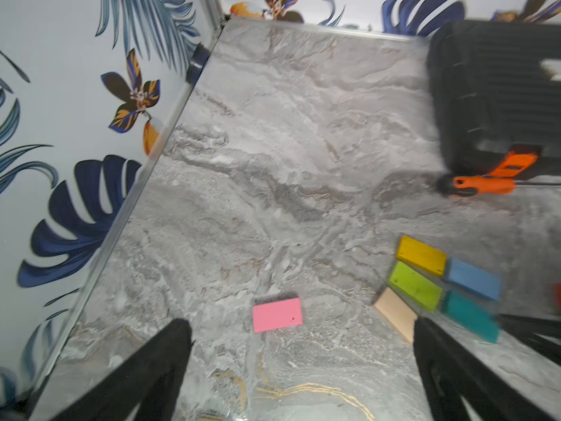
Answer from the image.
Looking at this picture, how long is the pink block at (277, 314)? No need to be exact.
about 0.06 m

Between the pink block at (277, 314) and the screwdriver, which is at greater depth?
the screwdriver

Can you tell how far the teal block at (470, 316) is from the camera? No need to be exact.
about 0.29 m

